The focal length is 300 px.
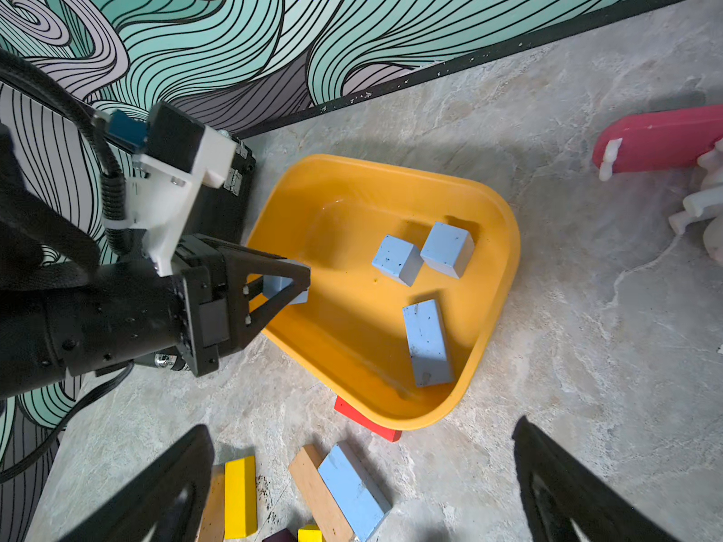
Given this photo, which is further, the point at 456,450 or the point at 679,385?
the point at 456,450

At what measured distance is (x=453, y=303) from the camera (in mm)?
255

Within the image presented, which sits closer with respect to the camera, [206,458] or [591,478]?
[591,478]

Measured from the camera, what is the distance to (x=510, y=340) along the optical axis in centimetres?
23.1

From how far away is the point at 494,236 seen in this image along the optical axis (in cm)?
23.9

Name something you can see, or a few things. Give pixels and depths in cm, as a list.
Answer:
- wooden block (317,488): 25.5 cm

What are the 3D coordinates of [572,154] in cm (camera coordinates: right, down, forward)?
(17.0, -8.8, 24.8)

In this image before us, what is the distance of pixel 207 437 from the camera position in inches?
3.78

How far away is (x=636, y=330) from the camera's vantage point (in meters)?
0.199

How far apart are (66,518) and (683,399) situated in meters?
0.721

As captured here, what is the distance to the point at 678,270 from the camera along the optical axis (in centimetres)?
19.7

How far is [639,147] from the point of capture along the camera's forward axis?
7.75 inches

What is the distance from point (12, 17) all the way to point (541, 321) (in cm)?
76.1

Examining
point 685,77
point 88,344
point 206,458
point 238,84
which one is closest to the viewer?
point 206,458

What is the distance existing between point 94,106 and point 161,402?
539mm

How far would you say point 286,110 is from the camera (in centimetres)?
48.9

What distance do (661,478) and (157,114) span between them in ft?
1.109

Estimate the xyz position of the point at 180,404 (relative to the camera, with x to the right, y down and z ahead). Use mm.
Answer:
(-235, 161, 391)
